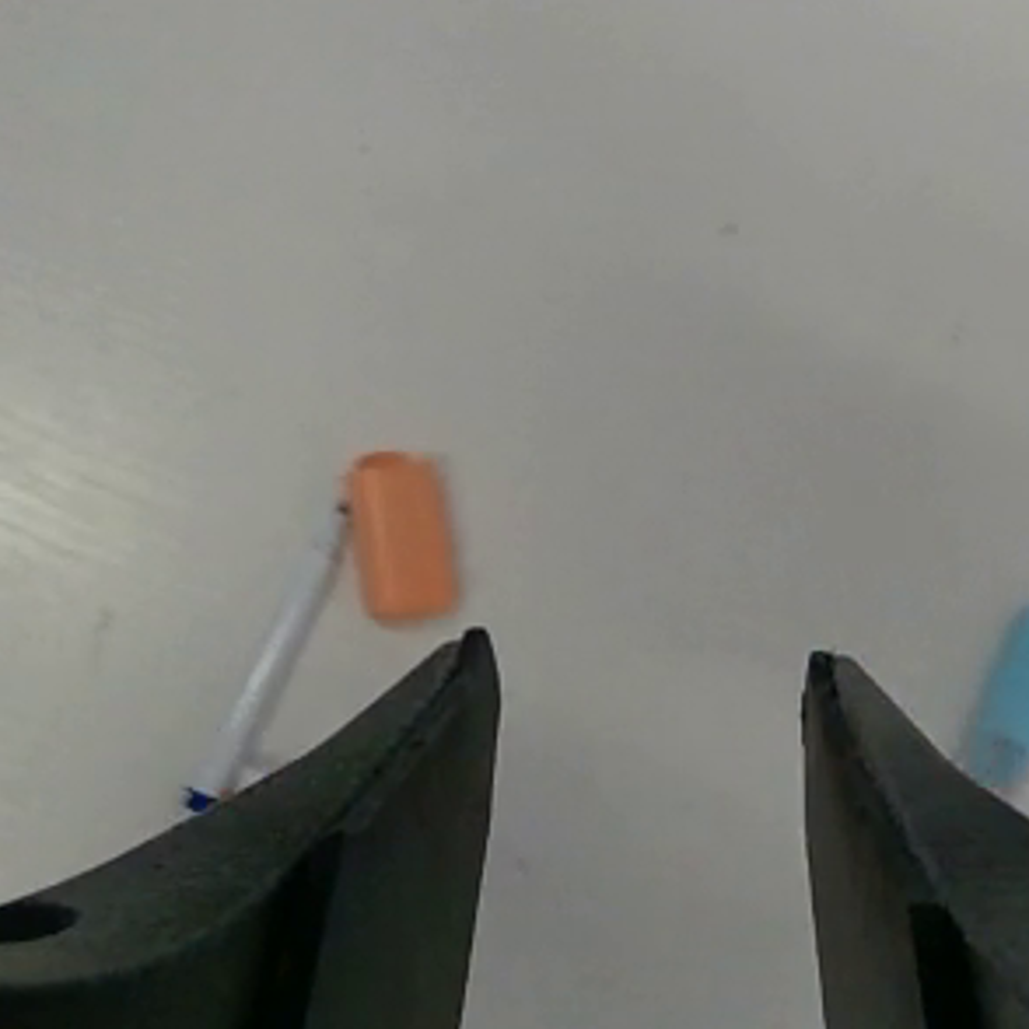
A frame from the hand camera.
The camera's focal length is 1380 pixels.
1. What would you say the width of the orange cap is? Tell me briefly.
Something like 2.4 cm.
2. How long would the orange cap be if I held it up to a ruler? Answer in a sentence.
It comes to about 4.3 cm.
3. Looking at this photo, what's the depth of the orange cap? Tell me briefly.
Approximately 35.4 cm.
